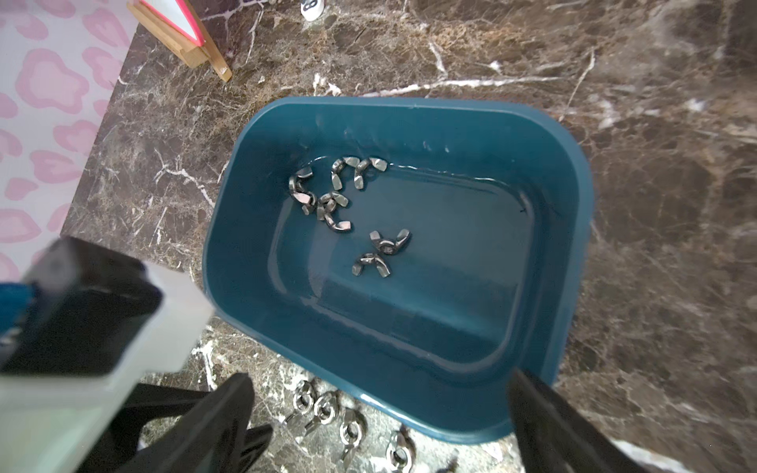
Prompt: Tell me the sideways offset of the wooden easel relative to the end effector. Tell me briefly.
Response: Around 0.210 m left.

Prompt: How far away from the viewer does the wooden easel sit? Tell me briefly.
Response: About 0.300 m from the camera.

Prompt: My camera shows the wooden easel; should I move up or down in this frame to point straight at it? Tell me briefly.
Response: Shift up.

